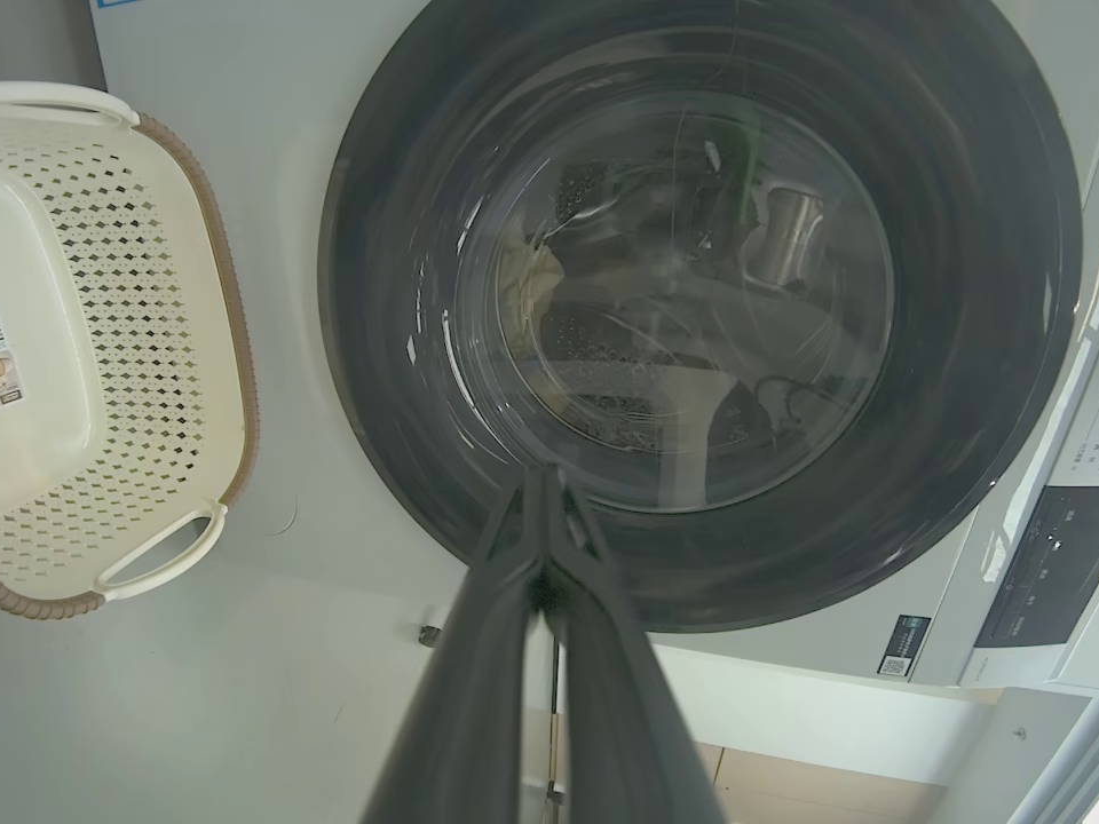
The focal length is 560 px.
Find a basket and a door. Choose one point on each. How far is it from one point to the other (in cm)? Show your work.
Basket: pixel (128, 287), depth ≈ 44.6 cm
Door: pixel (951, 402), depth ≈ 35.8 cm
Difference across the image ≈ 61.0 cm
Depth difference = 44.6 − 35.8 = 8.8 cm
Distance = √(difference across the image² + depth difference²) = √(61.0² + 8.8²) = 61.6 cm
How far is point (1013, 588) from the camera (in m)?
0.41
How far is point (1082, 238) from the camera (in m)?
0.30
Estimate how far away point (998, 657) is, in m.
0.43
